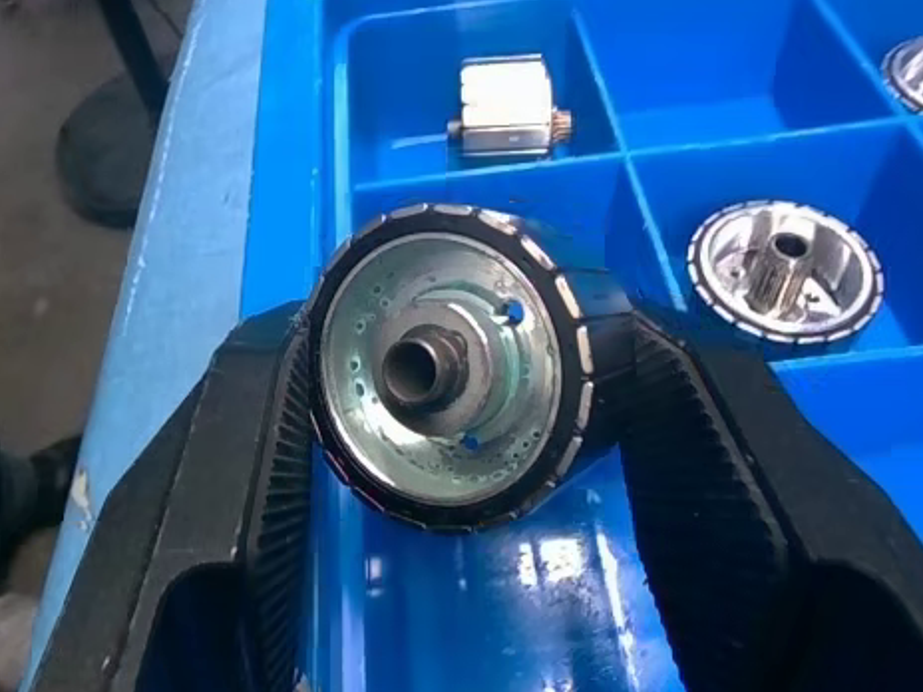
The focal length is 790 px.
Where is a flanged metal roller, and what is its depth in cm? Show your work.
Location: (472, 343)
Edge pixels: (393, 513), (521, 222)
Size in pixels = √((521 - 393)² + (513 - 222)²) = 318 px
Actual size ≈ 3.6 cm
Distance = focal length × actual size / size in pixels = 790 × 3.6 / 318 = 8.9 cm
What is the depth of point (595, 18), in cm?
18.7
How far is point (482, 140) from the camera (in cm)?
17.5
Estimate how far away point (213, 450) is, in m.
0.07
